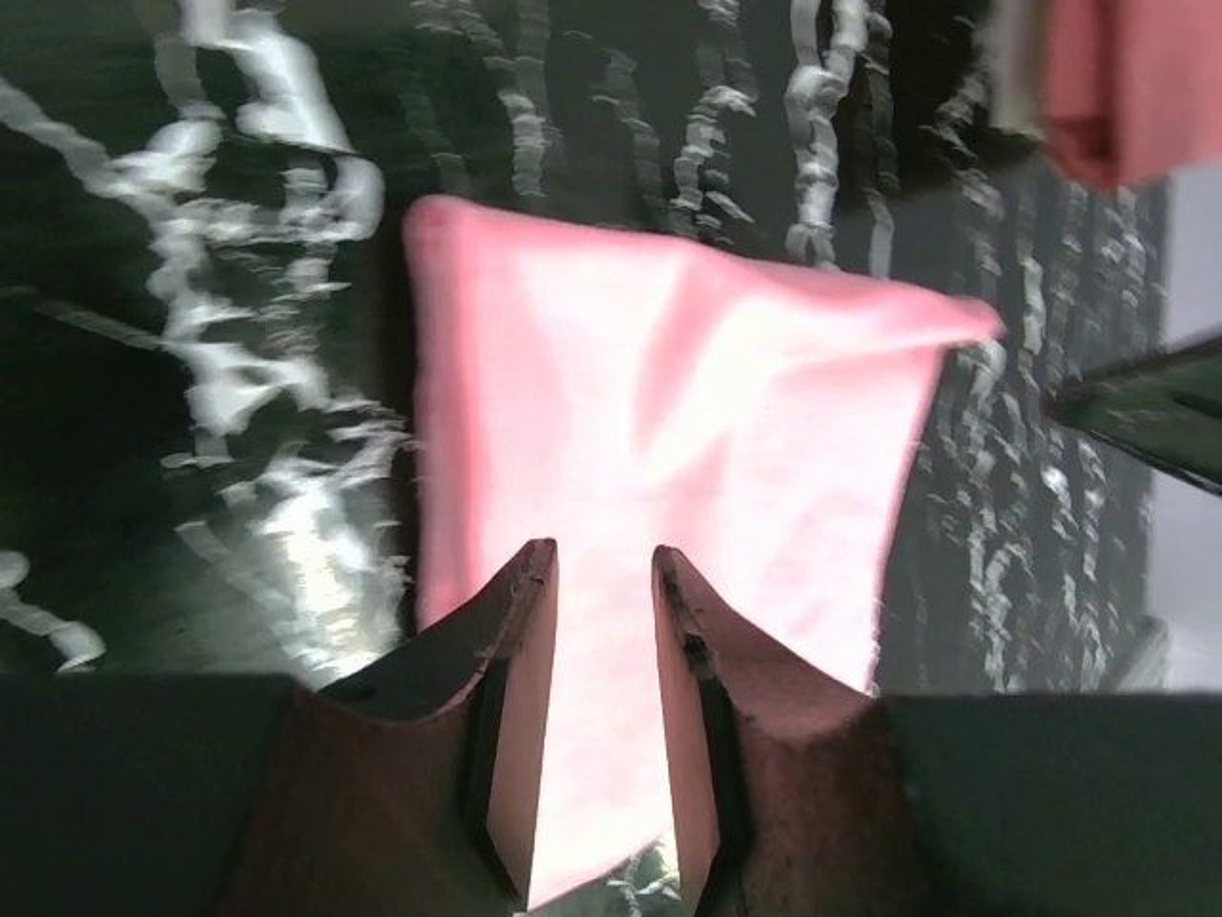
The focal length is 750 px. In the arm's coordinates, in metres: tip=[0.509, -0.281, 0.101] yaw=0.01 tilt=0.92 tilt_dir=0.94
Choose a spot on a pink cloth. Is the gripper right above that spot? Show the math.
Pink cloth: pixel (631, 392)
Spot straight below the gripper: (473, 508)
Offset right in the image ≈ 0.054 m
Offset up in the image ≈ 0.027 m
Image right, in the arm's axes = (cos(yaw), sin(yaw)) = (cos(0.01), sin(0.01)) = (1.000, 0.010)
Image up, in the arm's axes = (-sin(yaw), cos(yaw)) = (-0.010, 1.000)
Move = offset right × image right + offset up × image up = 0.054 × (1.000, 0.010) + 0.027 × (-0.010, 1.000) = (0.054, 0.028) m
Goal = tip + move = (0.509, -0.281) + (0.054, 0.028) = (0.563, -0.253) m
Distance to move = √(0.054² + 0.028²) = 0.061 m
Lined up (within 0.02 m)? 0.061 ≥ 0.02, so no
